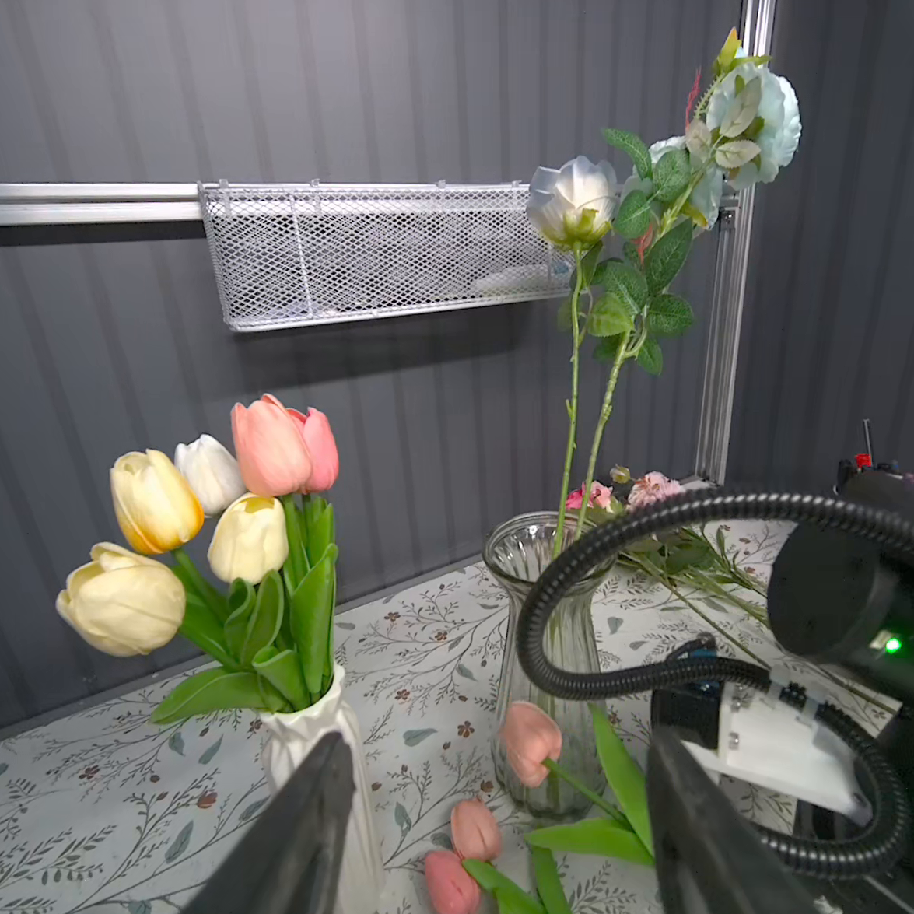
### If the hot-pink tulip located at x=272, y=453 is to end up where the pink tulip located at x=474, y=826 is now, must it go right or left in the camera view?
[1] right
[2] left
1

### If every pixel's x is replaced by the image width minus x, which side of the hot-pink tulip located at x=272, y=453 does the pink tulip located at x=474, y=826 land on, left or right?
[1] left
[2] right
1

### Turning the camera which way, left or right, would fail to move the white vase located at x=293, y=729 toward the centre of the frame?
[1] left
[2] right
2

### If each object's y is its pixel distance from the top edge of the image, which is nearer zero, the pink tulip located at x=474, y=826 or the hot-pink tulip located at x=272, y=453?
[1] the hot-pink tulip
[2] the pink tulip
1

